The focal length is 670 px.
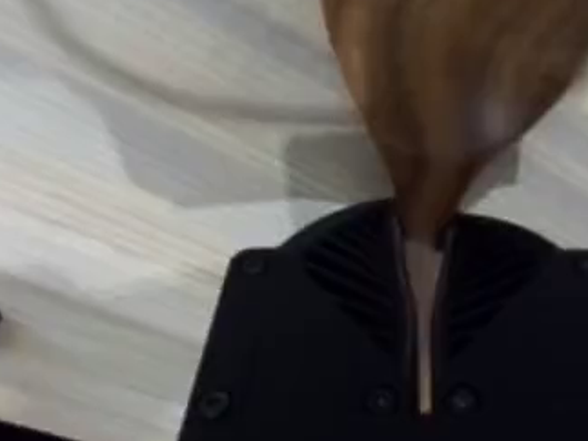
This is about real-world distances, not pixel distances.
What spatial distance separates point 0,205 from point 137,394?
0.098 metres

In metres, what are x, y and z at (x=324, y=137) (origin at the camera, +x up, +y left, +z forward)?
(0.023, -0.009, 0.189)

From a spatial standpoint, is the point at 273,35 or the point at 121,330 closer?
the point at 273,35

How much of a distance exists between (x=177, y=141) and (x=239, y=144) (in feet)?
0.055

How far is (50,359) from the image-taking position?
0.859ft

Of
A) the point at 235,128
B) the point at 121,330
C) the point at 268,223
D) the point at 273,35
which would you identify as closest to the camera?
the point at 273,35

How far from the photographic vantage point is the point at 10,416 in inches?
11.29

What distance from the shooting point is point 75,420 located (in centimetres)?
28.8

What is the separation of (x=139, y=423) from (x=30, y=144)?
13.7 cm

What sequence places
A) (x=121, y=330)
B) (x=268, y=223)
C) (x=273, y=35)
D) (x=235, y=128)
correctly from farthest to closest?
(x=121, y=330)
(x=268, y=223)
(x=235, y=128)
(x=273, y=35)

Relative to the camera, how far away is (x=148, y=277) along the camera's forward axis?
23.1 centimetres

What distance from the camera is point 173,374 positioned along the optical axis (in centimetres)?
26.5

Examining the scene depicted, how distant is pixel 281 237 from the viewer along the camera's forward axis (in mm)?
216

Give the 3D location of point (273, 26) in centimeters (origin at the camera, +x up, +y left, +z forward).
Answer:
(4.8, 0.5, 16.7)

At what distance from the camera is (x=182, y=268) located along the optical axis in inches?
8.96

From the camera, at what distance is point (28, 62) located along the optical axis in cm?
18.0

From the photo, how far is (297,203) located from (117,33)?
0.069m

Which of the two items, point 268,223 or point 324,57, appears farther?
point 268,223

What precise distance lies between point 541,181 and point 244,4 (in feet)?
0.332

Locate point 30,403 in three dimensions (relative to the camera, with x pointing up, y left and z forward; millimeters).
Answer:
(-69, 98, 281)

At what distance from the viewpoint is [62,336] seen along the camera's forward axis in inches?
9.95

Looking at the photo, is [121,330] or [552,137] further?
[121,330]

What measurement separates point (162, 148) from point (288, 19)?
5.4 cm
